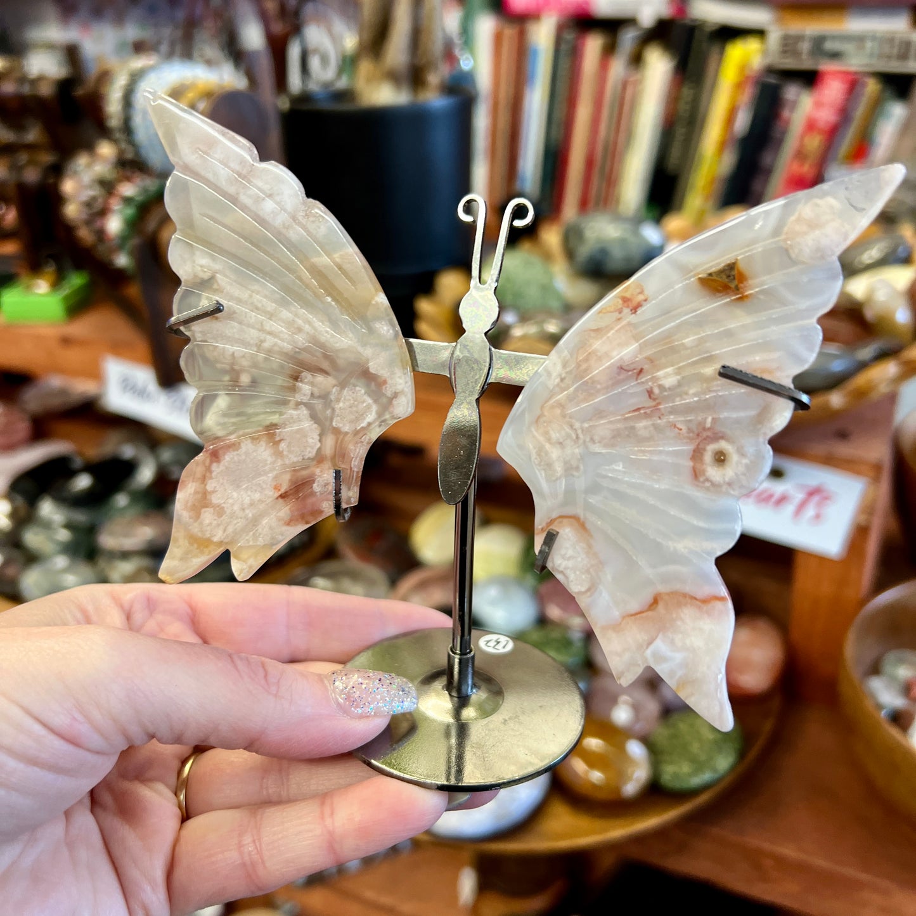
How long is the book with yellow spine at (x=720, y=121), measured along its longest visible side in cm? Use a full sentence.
Based on the photo, the length of the book with yellow spine at (x=720, y=121) is estimated at 18.2 centimeters.
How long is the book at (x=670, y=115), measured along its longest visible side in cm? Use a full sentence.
Based on the photo, the length of the book at (x=670, y=115) is estimated at 18.8 centimeters.
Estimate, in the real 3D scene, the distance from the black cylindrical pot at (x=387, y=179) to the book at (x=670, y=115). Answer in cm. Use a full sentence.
The distance separating the black cylindrical pot at (x=387, y=179) and the book at (x=670, y=115) is roughly 42.1 centimeters.
